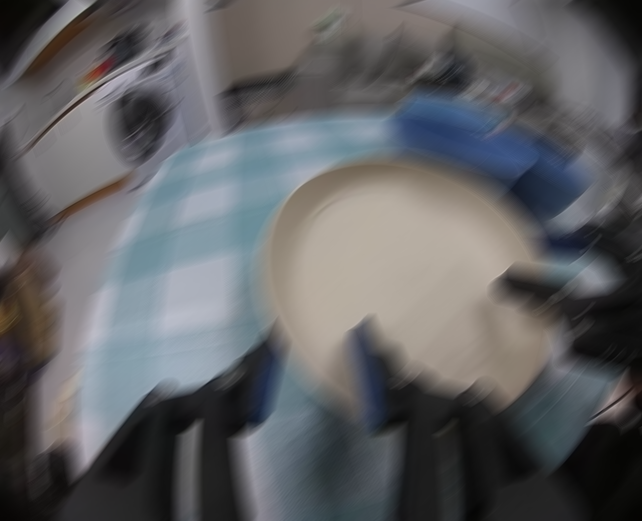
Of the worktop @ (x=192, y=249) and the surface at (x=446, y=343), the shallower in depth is the surface at (x=446, y=343).
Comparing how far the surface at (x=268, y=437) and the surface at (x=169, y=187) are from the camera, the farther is the surface at (x=169, y=187).
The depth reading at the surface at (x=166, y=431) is 2.0 inches.
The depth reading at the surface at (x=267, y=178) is 12.3 inches.
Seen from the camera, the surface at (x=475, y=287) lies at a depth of 6.0 inches.
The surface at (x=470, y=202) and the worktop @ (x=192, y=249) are 10.6 inches apart.
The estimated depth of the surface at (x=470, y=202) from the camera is 7.0 inches.
